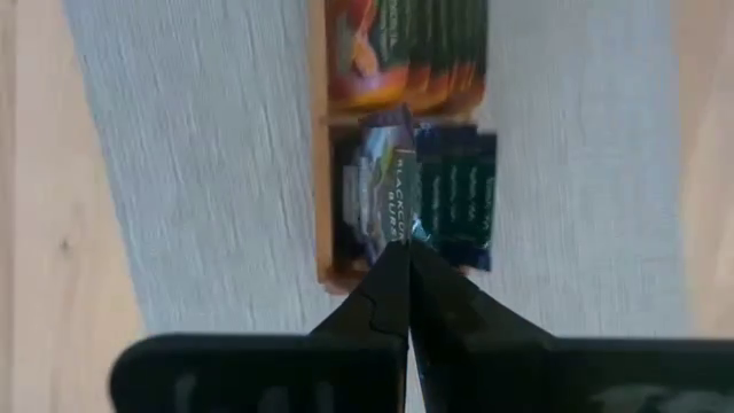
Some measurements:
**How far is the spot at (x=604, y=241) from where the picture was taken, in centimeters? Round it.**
24

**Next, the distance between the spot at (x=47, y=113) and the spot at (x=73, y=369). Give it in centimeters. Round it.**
15

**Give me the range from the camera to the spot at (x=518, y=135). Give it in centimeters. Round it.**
23

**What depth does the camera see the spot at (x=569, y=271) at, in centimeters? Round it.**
24

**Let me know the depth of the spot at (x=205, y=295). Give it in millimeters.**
227

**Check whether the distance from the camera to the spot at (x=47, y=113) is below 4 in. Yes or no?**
no

